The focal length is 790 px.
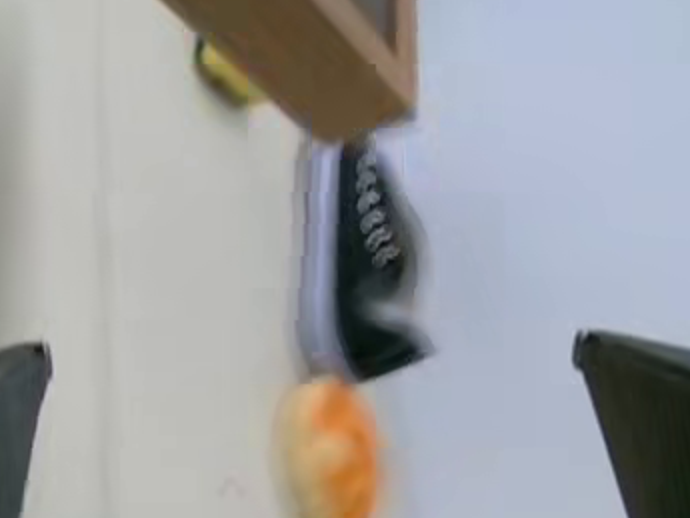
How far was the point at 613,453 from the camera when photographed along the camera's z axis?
0.102 metres

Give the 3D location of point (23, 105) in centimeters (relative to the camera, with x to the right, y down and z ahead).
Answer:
(-11.0, -5.3, 25.9)

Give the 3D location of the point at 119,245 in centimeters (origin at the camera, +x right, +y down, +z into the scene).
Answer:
(-8.9, -0.6, 30.3)

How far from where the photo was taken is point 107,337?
0.279 metres

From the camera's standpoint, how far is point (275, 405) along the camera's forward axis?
0.437 meters

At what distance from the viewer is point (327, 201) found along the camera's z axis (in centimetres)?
51.8

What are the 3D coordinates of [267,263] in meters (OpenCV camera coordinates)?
(-0.049, 0.003, 0.487)

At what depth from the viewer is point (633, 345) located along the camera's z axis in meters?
0.097

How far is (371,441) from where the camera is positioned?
43.2 centimetres

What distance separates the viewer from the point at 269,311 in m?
0.468

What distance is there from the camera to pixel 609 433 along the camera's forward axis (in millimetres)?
103

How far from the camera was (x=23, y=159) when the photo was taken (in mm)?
254
